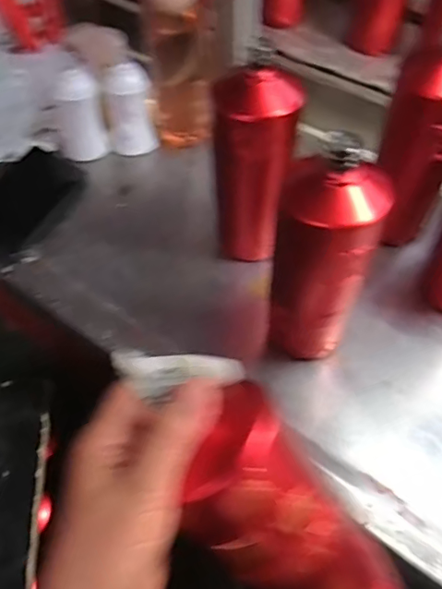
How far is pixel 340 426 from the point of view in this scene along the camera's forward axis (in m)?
0.499

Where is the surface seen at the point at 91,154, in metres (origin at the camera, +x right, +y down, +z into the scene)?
(-0.173, -0.180, 0.718)

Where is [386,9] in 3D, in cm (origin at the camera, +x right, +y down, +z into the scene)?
(21.8, -37.2, 75.4)

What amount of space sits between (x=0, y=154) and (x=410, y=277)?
0.518 m

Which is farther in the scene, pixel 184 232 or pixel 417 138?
pixel 184 232

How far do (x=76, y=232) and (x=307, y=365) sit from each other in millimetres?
309

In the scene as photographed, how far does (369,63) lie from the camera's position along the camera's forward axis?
2.463 feet

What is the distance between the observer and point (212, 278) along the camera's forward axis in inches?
23.01

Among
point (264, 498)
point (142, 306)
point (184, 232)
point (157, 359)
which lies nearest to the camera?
point (264, 498)

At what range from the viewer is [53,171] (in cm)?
67.2

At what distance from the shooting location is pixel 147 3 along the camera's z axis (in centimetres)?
61.3

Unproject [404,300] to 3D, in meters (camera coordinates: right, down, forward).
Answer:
(0.196, 0.010, 0.572)

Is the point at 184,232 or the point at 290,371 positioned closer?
the point at 290,371

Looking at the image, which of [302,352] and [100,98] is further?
[100,98]

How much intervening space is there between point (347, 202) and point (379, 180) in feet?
0.085

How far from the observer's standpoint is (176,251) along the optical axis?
59.8 centimetres

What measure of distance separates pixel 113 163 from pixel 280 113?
1.004ft

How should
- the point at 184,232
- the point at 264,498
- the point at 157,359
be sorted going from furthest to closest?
1. the point at 184,232
2. the point at 157,359
3. the point at 264,498

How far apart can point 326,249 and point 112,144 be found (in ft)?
1.354

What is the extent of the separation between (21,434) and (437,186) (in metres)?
0.523

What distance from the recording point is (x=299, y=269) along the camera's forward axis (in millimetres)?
425

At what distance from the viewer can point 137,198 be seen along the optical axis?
2.182ft

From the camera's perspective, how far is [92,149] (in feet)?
2.346
